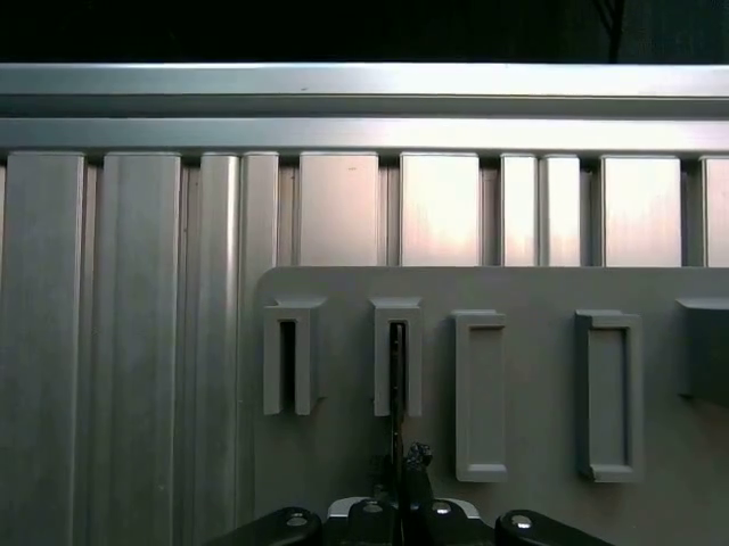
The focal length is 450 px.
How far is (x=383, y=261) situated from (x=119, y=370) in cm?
11.2

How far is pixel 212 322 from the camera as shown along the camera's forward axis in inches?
6.93

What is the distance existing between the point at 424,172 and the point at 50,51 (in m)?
1.200

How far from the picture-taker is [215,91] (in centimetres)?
17.8

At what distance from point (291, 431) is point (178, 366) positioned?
51 millimetres

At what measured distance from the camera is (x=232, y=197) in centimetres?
17.8

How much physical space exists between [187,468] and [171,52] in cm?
107.3

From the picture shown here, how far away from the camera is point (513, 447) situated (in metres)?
0.167

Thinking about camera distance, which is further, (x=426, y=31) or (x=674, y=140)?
(x=426, y=31)

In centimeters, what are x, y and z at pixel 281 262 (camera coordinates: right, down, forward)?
(-3.2, -0.7, 17.7)

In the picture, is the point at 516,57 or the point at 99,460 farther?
the point at 516,57

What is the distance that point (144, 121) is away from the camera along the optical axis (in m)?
0.179

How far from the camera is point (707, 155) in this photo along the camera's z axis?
0.580ft

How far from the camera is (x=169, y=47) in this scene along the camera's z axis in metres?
1.002

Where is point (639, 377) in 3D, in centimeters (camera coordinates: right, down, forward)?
(9.7, 3.4, 15.7)

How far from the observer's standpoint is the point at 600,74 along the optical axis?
6.97 inches

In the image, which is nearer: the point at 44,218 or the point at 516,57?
the point at 44,218

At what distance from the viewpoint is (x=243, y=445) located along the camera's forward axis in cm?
17.3

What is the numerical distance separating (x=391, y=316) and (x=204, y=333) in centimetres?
7.5

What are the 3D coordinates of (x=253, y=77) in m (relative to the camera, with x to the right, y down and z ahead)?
(-0.043, -0.080, 0.178)

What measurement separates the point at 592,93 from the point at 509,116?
0.111 feet
